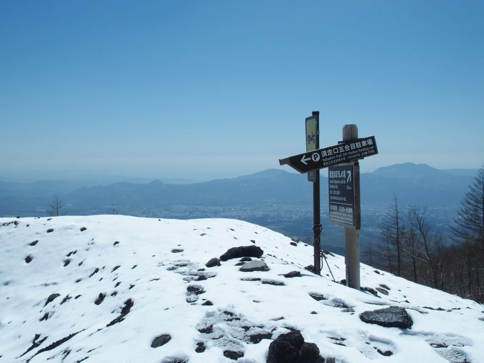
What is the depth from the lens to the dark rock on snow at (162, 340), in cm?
564.1
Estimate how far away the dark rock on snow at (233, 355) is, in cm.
510.2
